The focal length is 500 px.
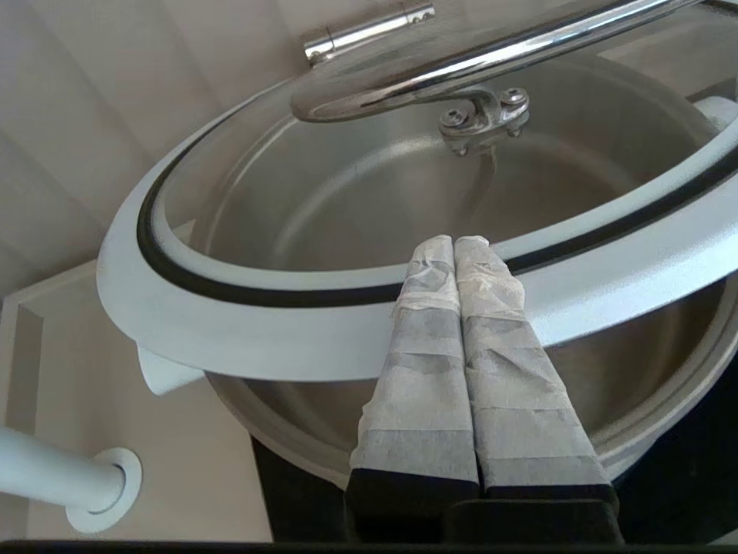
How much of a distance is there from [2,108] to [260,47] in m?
0.186

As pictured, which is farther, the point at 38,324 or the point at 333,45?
the point at 38,324

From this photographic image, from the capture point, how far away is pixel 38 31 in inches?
13.88

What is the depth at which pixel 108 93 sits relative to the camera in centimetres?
39.5

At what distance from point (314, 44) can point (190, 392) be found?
0.291m

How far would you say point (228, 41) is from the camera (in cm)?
39.1

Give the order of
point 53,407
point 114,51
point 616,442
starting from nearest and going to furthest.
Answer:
point 616,442 < point 114,51 < point 53,407

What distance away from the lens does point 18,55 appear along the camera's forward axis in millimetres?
360

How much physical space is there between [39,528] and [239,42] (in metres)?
0.383

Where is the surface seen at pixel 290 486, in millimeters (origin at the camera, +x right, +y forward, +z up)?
(-52, 346, -142)

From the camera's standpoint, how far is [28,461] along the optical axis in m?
0.311

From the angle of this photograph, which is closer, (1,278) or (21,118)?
(21,118)

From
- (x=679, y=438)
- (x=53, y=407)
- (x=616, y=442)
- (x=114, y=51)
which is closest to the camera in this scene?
(x=616, y=442)

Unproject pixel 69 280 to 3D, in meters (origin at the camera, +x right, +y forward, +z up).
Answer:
(-0.273, 0.488, -0.003)

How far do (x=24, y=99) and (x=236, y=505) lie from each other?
0.323 m

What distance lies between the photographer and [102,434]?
16.22 inches

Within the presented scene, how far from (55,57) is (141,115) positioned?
0.210 ft

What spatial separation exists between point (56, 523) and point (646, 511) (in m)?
0.400

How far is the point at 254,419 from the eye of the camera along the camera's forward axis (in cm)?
24.6

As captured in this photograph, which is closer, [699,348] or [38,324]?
[699,348]

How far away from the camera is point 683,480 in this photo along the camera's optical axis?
28.5 centimetres

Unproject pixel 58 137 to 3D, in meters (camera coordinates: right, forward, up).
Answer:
(-0.236, 0.407, 0.107)

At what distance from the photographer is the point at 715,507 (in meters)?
0.273
